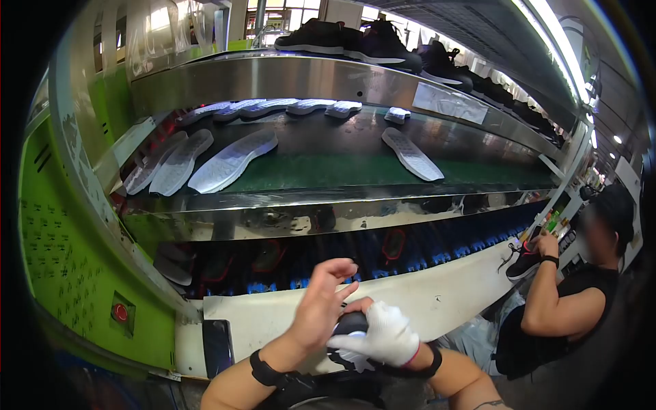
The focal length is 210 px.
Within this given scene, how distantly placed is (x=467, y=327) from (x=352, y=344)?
0.727m

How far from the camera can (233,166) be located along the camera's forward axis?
42.2 centimetres

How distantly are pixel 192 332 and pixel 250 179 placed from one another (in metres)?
0.448

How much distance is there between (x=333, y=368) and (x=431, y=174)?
561mm

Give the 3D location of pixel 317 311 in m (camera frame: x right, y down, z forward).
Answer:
(-0.026, 0.131, 0.226)

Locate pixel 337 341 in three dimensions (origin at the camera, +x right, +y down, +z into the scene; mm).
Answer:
(-2, 200, 254)

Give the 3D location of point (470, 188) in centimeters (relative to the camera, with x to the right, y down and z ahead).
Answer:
(37.5, -4.0, 51.5)

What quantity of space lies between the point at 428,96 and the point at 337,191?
28.8 cm

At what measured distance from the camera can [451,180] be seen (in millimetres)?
548

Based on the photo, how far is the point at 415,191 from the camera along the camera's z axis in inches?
17.56

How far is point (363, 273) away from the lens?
0.695m

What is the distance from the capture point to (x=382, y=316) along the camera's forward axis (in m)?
0.255

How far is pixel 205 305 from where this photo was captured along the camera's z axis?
0.449 meters

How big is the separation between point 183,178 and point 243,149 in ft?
0.552

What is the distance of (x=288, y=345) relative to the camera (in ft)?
0.724

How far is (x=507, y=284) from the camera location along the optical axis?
666mm

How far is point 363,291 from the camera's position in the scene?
587mm
